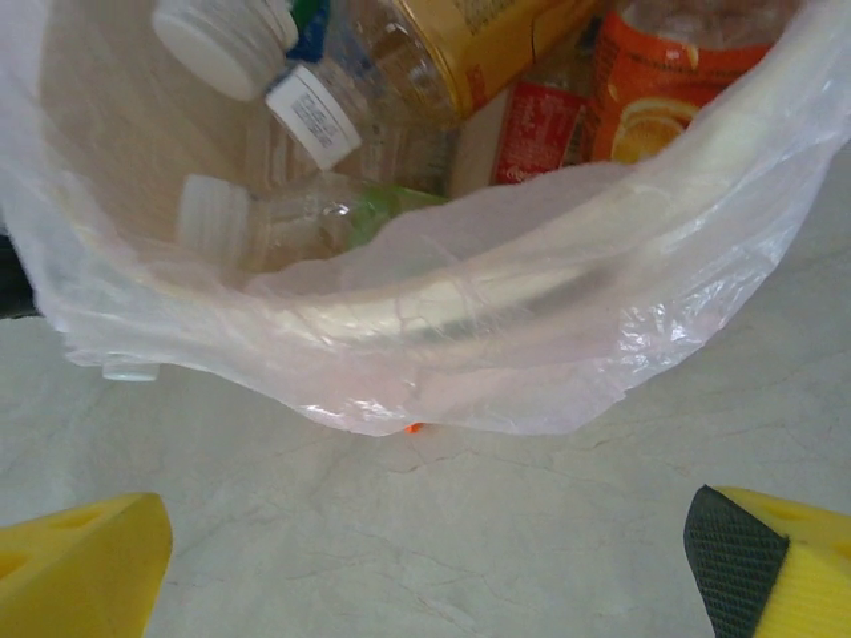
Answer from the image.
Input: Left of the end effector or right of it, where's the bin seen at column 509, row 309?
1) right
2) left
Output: 1
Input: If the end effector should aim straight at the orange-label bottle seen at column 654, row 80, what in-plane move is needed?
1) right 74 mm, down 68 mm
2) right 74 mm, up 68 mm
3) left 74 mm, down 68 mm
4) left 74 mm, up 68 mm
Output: 2
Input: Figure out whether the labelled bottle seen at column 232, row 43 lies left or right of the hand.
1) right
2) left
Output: 2
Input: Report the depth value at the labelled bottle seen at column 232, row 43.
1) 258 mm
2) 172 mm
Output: 2
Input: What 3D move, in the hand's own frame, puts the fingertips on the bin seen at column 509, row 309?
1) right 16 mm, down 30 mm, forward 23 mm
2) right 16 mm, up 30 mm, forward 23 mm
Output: 2
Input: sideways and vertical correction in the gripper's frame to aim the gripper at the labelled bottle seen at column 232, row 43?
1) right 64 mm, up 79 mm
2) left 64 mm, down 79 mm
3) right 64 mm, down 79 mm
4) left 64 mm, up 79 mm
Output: 4
